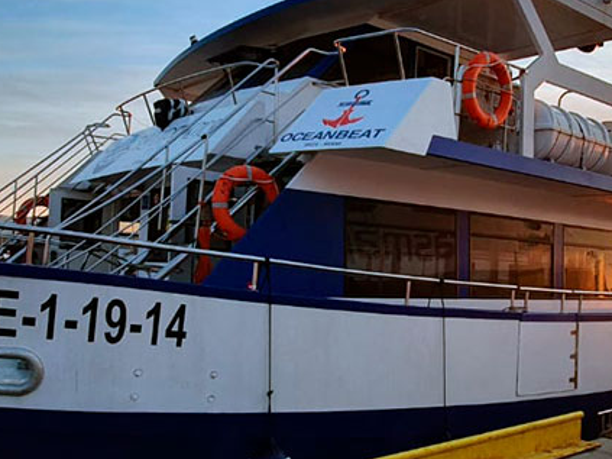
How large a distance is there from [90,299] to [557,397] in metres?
5.36

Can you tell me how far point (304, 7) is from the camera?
889 centimetres

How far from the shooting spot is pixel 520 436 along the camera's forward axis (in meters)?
6.17

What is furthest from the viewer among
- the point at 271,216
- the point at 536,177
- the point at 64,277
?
the point at 536,177

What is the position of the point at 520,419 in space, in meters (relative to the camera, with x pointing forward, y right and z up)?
(7.42, 2.21, -1.95)

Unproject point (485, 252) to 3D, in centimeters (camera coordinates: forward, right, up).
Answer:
(818, 200, -27)

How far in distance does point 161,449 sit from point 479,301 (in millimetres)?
3953

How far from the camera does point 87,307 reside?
180 inches

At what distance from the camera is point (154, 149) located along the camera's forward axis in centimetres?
833

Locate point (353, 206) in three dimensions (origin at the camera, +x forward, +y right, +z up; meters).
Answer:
(7.05, 0.46, 0.20)

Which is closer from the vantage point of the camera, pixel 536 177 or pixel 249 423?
pixel 249 423

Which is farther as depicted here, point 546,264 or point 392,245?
point 546,264

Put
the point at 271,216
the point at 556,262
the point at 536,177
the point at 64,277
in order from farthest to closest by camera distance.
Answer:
the point at 556,262
the point at 536,177
the point at 271,216
the point at 64,277

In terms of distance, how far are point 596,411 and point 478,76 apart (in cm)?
417

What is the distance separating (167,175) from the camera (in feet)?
24.6

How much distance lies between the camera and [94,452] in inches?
184

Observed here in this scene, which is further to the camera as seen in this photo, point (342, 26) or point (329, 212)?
point (342, 26)

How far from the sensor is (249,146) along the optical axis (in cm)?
760

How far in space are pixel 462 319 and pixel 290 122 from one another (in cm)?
265

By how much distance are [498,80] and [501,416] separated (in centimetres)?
340

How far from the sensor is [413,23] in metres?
9.62

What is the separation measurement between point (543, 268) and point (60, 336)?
6.22 metres

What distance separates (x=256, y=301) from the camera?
5313mm
